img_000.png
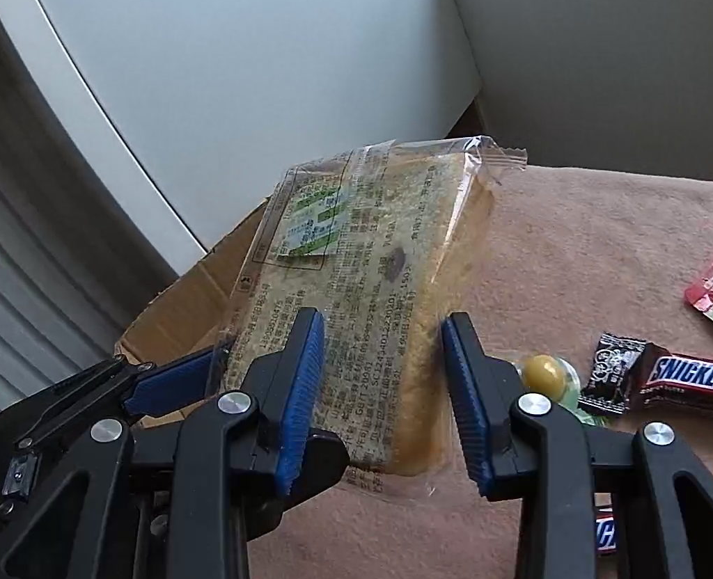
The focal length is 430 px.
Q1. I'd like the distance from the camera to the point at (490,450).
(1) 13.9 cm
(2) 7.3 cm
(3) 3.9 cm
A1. (2) 7.3 cm

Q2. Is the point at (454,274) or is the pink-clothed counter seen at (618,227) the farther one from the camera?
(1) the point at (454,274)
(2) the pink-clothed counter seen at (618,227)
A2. (2) the pink-clothed counter seen at (618,227)

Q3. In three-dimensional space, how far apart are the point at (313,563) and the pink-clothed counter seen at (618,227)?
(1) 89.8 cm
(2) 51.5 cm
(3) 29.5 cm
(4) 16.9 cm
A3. (3) 29.5 cm

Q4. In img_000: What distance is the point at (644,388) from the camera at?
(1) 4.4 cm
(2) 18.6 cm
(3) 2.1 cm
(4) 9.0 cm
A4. (2) 18.6 cm

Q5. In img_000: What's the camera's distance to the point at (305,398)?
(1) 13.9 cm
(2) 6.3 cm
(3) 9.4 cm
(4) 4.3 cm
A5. (3) 9.4 cm

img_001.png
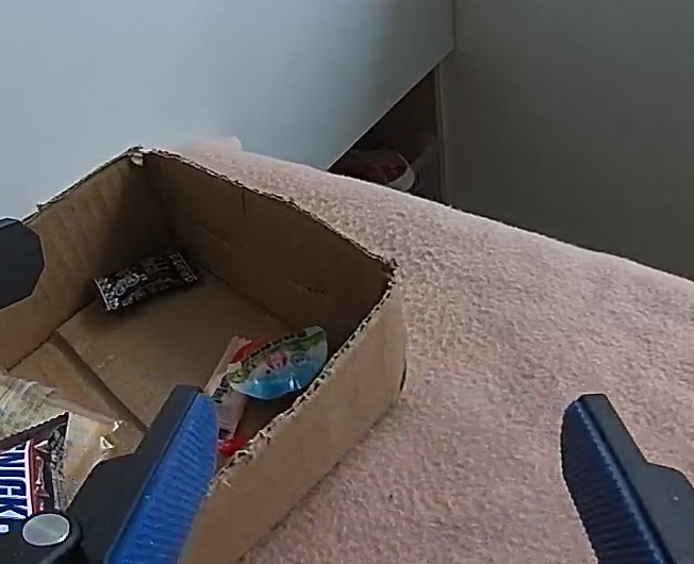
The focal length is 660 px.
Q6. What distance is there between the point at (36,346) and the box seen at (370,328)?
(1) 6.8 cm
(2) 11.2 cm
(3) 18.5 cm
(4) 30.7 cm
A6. (3) 18.5 cm

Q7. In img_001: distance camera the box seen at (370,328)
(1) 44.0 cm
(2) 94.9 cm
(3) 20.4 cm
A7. (3) 20.4 cm

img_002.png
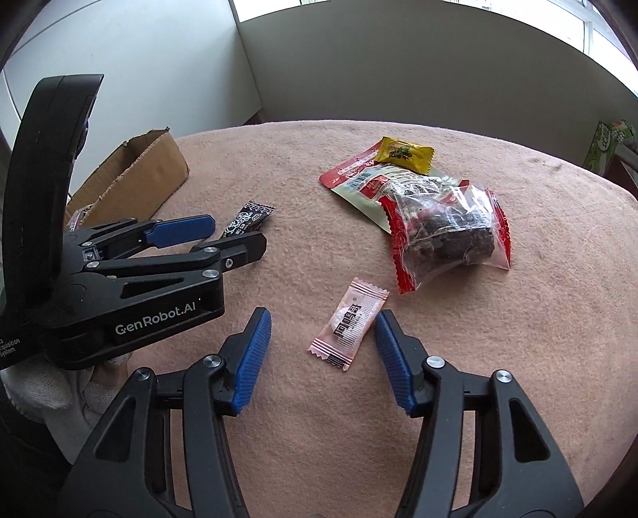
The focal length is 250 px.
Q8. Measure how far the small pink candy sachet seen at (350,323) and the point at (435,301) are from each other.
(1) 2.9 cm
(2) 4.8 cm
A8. (2) 4.8 cm

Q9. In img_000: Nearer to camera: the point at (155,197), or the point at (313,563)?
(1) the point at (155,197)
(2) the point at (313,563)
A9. (2) the point at (313,563)

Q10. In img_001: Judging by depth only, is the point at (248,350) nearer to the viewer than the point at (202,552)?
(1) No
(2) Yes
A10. (1) No

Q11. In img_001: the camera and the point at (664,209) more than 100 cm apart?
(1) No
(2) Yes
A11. (1) No

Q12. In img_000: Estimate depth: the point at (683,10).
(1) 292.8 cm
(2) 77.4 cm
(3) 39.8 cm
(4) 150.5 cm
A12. (3) 39.8 cm

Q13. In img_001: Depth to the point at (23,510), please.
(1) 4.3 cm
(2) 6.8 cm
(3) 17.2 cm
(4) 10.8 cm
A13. (3) 17.2 cm

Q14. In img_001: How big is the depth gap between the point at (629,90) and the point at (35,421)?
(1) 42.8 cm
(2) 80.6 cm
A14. (1) 42.8 cm

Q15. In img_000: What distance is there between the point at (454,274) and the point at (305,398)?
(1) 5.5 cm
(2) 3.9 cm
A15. (1) 5.5 cm

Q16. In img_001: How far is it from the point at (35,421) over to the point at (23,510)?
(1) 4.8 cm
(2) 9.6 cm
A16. (1) 4.8 cm

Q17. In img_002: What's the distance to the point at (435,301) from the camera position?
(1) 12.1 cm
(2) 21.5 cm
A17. (1) 12.1 cm

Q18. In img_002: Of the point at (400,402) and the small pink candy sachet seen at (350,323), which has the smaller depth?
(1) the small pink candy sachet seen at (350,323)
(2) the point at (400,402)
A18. (2) the point at (400,402)

